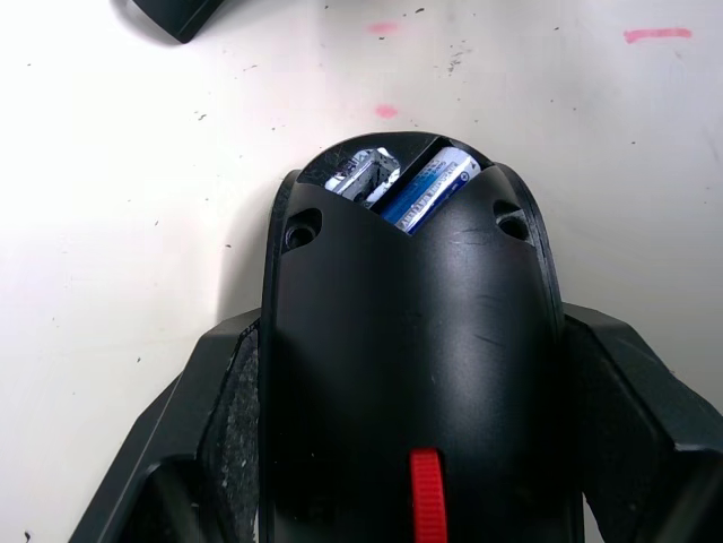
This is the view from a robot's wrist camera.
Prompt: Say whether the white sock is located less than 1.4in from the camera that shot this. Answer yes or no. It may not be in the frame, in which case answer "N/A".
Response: N/A

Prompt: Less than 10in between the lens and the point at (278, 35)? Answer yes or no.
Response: yes

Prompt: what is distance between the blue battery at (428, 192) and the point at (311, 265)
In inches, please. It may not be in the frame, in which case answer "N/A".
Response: 1.1in

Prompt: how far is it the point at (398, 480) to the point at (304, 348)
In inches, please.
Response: 1.0in

